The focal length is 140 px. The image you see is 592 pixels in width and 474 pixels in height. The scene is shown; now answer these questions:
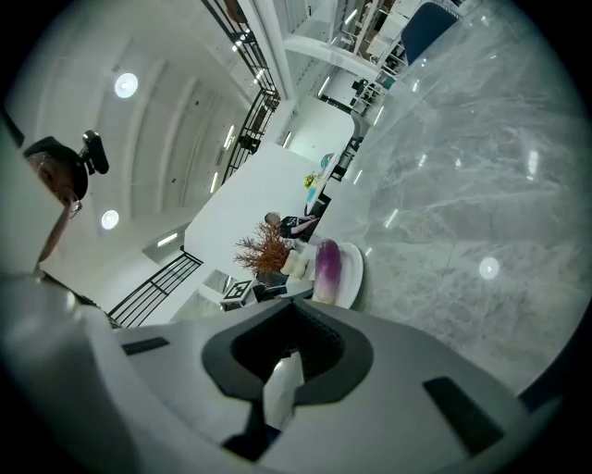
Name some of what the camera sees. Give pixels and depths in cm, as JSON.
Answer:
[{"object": "eggplant", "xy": [327, 262], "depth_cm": 26.5}]

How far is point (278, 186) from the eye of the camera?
322.3cm

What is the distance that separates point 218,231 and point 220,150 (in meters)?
5.853

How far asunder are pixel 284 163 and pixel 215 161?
6431mm

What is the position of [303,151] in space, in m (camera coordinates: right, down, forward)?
(0.398, -3.483, 5.365)

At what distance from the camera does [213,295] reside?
366.2cm

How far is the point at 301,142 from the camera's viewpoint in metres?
5.237

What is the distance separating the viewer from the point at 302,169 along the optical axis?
3.022 m

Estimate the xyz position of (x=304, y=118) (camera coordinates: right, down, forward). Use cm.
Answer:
(43.4, -484.2, 483.3)

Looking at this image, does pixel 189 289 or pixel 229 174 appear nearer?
pixel 189 289

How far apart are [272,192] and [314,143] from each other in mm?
3606

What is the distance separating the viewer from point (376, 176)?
1.016ft

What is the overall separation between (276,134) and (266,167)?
2.111 meters

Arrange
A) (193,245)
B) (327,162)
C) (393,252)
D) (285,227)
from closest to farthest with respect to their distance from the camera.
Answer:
(393,252) < (327,162) < (285,227) < (193,245)

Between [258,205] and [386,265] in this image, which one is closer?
[386,265]

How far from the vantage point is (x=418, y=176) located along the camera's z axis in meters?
0.166

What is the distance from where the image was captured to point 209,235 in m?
3.951

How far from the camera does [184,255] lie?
14.284ft
